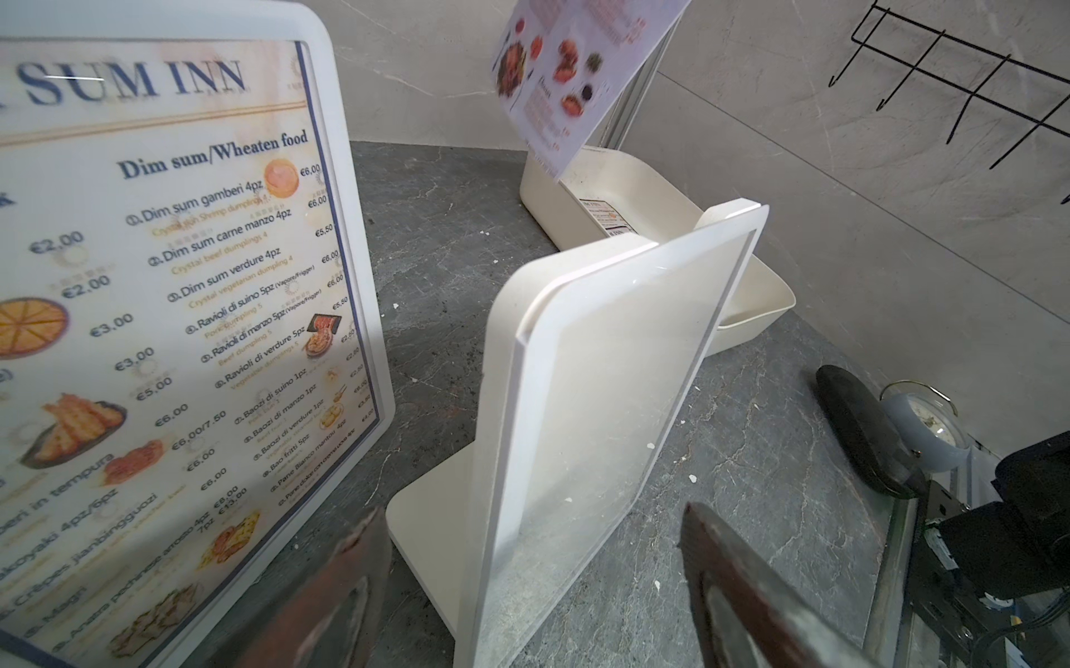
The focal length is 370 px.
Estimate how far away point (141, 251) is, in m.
0.111
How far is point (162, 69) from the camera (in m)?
0.104
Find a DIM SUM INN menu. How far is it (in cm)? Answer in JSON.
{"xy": [187, 399], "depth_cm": 13.5}
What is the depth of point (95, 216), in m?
0.100
